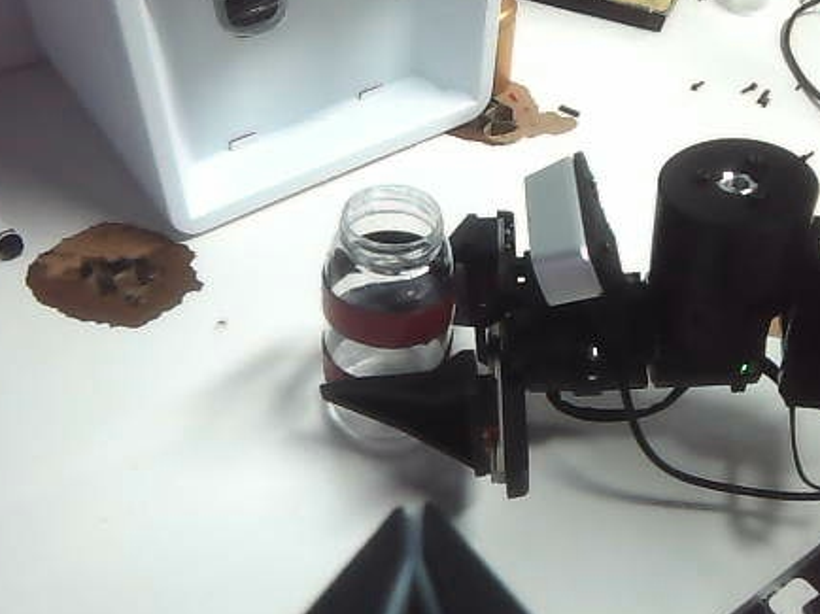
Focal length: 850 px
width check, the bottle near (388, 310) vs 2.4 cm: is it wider Yes
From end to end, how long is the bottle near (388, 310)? 8.5 cm
